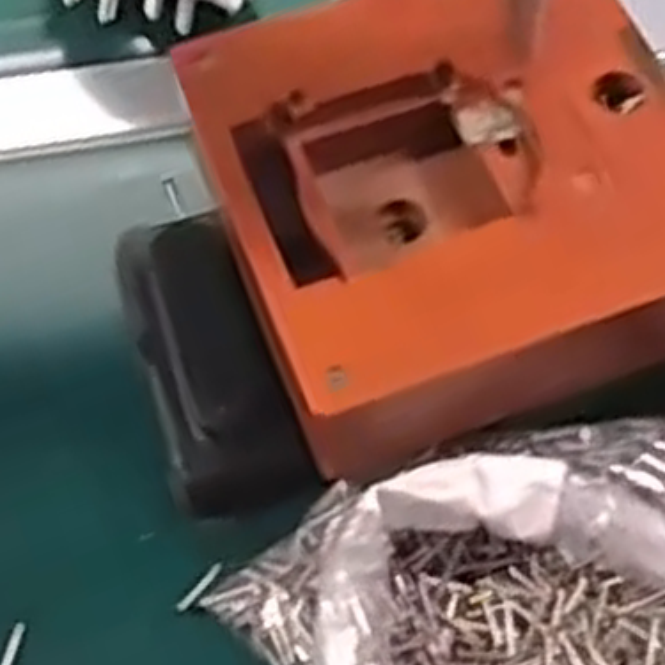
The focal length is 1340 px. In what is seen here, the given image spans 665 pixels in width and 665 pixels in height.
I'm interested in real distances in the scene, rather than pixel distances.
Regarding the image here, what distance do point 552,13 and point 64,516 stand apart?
0.757 ft

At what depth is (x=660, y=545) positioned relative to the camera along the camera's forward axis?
394 millimetres

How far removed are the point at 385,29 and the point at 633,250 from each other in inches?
4.63

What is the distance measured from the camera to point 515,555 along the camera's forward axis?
1.357 feet

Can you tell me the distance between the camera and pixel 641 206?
0.400m

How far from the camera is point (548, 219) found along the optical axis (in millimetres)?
400

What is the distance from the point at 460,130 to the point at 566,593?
0.502 feet

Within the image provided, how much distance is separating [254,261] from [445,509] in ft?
0.306

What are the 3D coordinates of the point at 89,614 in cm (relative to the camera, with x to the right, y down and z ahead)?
(-7.5, 8.7, 42.3)

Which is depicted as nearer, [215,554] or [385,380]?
[385,380]

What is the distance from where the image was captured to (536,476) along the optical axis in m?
0.401

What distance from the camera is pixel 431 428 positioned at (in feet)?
1.382

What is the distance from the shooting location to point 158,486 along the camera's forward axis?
443 millimetres

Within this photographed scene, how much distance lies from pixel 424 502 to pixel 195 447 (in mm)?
82

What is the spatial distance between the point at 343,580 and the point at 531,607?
6.5cm

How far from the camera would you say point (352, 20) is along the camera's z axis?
44.9 cm

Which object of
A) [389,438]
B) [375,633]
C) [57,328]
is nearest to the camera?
[375,633]

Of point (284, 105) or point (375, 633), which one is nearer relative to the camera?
point (375, 633)

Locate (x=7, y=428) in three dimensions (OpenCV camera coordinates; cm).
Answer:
(-10.6, 3.1, 44.9)

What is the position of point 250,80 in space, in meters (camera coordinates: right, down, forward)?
(-0.027, -0.082, 0.438)

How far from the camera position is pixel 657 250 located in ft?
1.295

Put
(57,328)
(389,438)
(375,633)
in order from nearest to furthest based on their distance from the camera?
(375,633) → (389,438) → (57,328)
